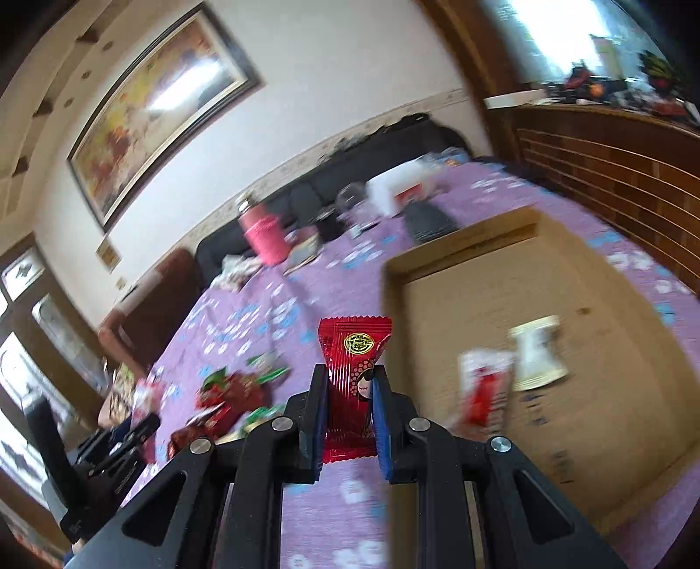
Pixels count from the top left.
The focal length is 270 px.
### Which is farther out, pixel (443, 251) or the red foil candy packet at (352, 363)?
Pixel (443, 251).

### Estimate the extra distance from the camera to pixel (468, 89) compared with pixel (317, 407).
94.9 cm.

### i need the depth for pixel (435, 452)
6.4 cm.

### Depth comparison between pixel (279, 362) and pixel (173, 210): which is farther?
Pixel (173, 210).

### how far the red foil candy packet at (352, 363) from pixel (435, 452)
5.7 cm.

### distance from pixel (166, 271) to pixel (443, 251)?
179.9 cm.

### What's the 3D distance pixel (279, 362) to pixel (468, 89)?
165.9 cm.

